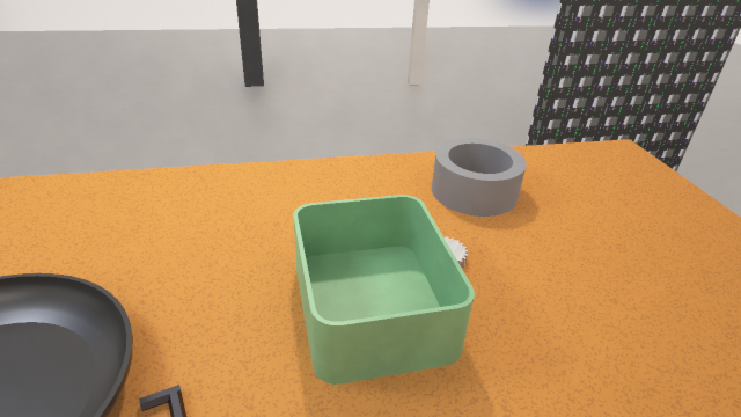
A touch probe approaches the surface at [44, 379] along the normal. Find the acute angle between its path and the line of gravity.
0 degrees

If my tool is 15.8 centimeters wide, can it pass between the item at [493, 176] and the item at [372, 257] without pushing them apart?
no

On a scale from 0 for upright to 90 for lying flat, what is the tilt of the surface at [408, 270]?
90 degrees

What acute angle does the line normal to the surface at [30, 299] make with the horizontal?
55 degrees

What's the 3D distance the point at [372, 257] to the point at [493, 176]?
16.9 centimeters

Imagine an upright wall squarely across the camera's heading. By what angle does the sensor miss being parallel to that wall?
34 degrees

